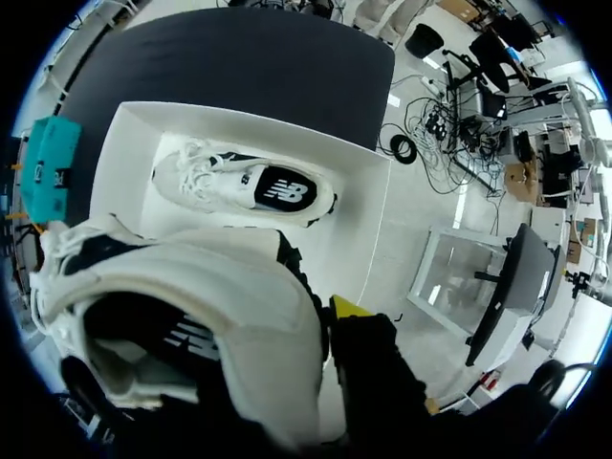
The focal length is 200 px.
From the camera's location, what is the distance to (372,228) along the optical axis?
0.212 meters

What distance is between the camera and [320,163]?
0.307m

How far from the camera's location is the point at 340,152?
226mm

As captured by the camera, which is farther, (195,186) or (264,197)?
(264,197)

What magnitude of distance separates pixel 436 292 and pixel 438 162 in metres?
0.952

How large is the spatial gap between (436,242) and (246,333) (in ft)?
4.634

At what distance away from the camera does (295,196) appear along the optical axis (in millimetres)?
288

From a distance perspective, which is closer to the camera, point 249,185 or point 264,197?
point 249,185

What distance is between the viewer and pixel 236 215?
31.5 centimetres

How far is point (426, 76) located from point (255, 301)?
1.896 m

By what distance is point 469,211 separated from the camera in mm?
1302

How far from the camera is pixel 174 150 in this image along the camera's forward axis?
28.8 centimetres

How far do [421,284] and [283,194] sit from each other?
1.306 metres

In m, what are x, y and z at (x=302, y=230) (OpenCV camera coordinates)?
(-0.013, 0.010, 0.332)

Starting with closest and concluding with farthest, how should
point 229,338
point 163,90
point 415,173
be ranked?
point 229,338, point 163,90, point 415,173

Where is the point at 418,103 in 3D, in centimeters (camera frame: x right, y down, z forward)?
(78.7, -88.5, 112.1)

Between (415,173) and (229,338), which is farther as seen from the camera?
(415,173)

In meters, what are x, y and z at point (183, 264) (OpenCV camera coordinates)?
(-0.054, 0.017, 0.071)

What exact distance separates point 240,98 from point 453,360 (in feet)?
9.716

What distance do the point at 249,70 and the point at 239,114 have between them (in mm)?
226

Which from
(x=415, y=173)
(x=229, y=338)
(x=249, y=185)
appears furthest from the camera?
(x=415, y=173)

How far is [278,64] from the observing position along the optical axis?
30.1 centimetres

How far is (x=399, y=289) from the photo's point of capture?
1.261 meters
